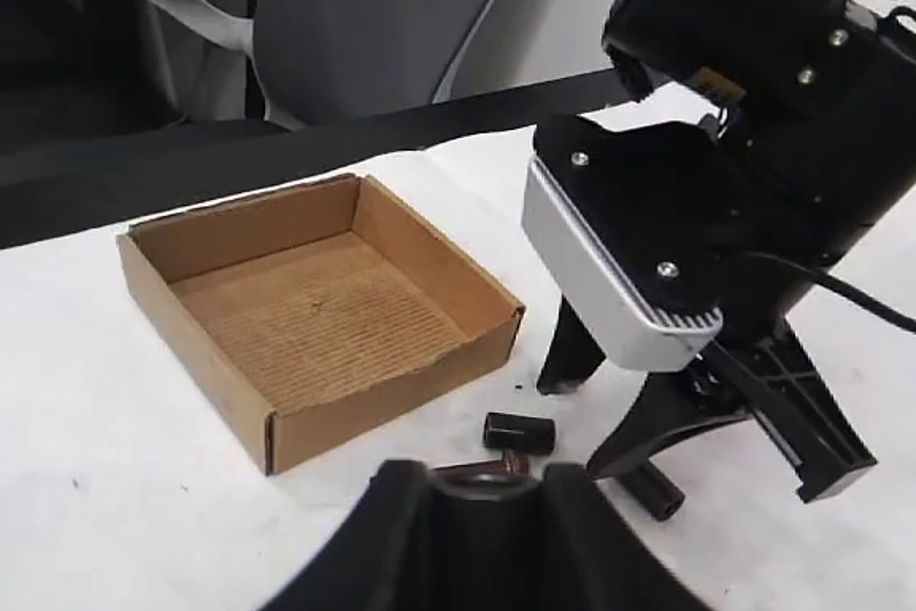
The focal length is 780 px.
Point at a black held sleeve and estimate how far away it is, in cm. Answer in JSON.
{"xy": [477, 595], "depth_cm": 10.5}
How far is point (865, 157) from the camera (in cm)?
21.3
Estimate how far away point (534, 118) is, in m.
0.709
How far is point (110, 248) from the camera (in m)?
0.454
